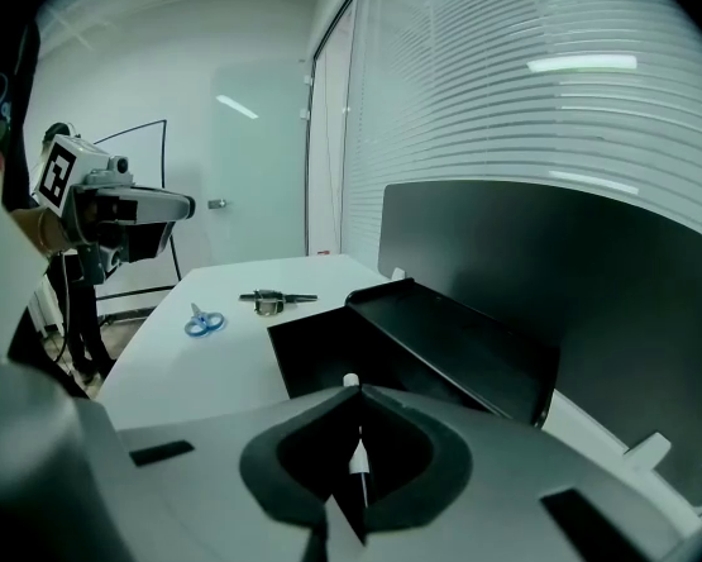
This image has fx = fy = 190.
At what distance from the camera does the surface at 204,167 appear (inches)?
51.1in
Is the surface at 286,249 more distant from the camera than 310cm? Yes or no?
No
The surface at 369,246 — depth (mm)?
632mm
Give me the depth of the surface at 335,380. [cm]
21.5cm
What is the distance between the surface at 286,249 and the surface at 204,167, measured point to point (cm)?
105.0cm
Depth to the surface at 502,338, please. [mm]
178mm
